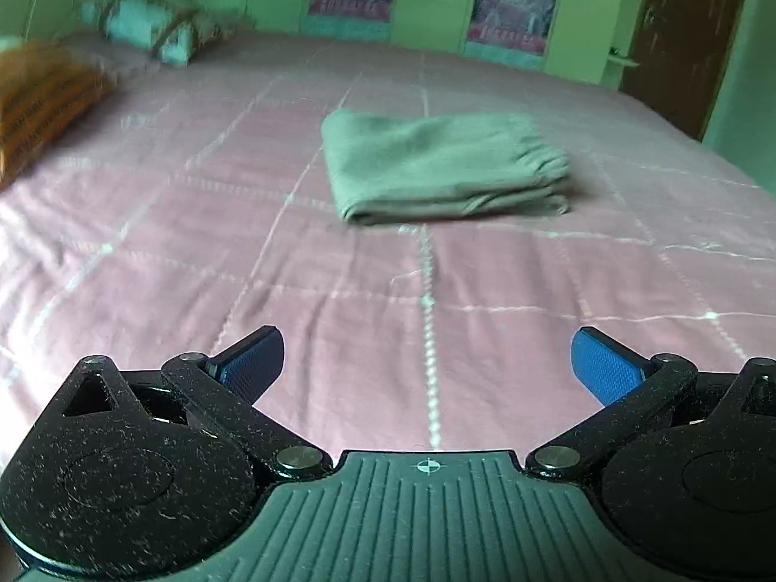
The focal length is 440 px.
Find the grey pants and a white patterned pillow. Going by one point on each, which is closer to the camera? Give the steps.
Grey pants: pixel (441, 166), depth ≈ 54.2 cm
White patterned pillow: pixel (153, 24), depth ≈ 82.4 cm
Compare the depths: 54.2 < 82.4
Closer: grey pants
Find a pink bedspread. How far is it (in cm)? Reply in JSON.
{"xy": [194, 277], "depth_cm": 32.4}
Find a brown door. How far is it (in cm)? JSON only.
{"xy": [694, 13], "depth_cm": 224.3}
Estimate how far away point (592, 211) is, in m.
0.578
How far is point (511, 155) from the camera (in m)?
0.565
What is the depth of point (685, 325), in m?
0.373
